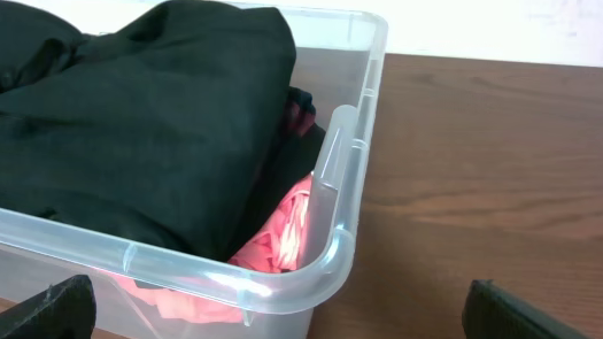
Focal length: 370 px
**depth from camera for the point at [567, 189]
Tell me briefly.**
It's roughly 14.2 in from the lens.

**depth from camera for the point at [133, 83]
Tell me briefly.**
It's roughly 8.0 in from the lens.

**depth from camera for the point at [397, 291]
Tell me briefly.**
It's roughly 10.7 in from the lens.

**depth from camera for the point at [86, 302]
Tell me briefly.**
It's roughly 3.5 in from the lens.

**depth from camera for the point at [69, 206]
Tell me briefly.**
It's roughly 5.9 in from the lens.

**depth from camera for the point at [516, 307]
Tell me briefly.**
It's roughly 3.1 in from the lens.

